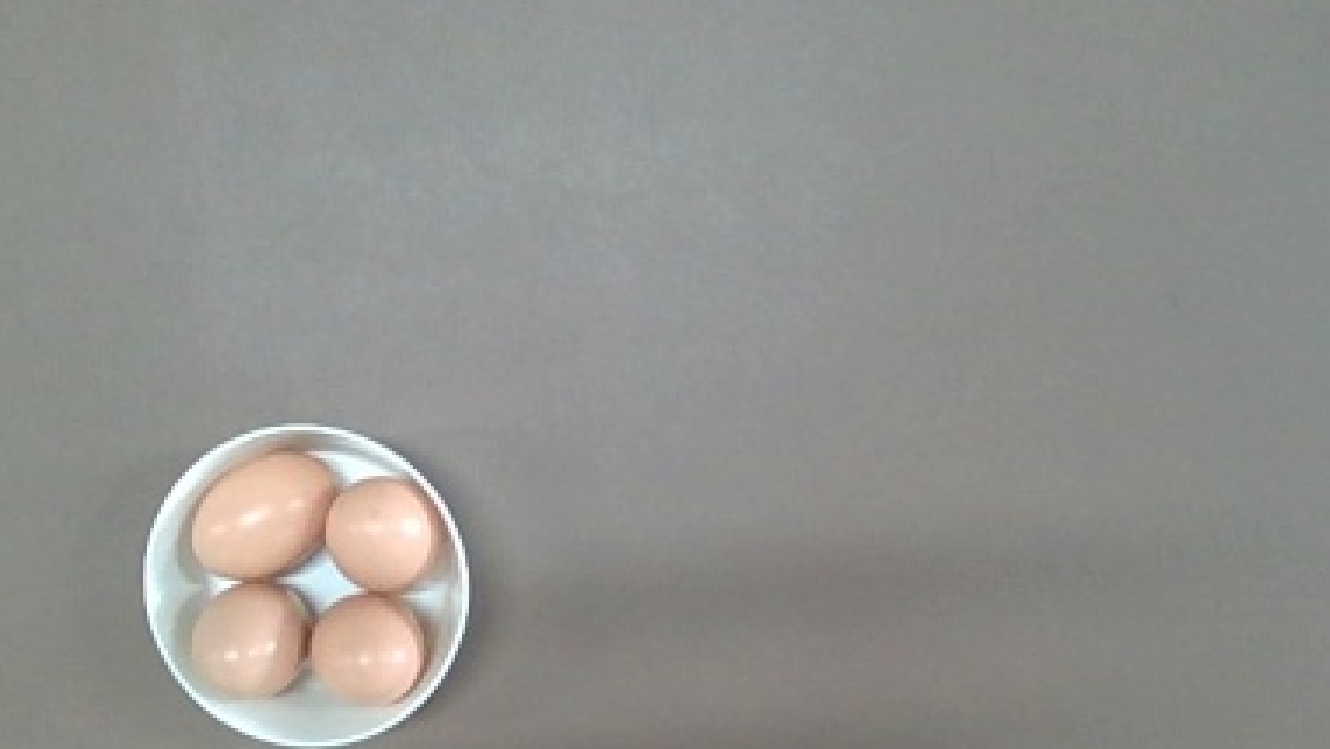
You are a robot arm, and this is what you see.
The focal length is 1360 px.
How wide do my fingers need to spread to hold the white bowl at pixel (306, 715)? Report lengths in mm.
Approximately 119 mm

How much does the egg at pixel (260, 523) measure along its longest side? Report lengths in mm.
Approximately 57 mm

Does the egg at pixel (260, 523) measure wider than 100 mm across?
No

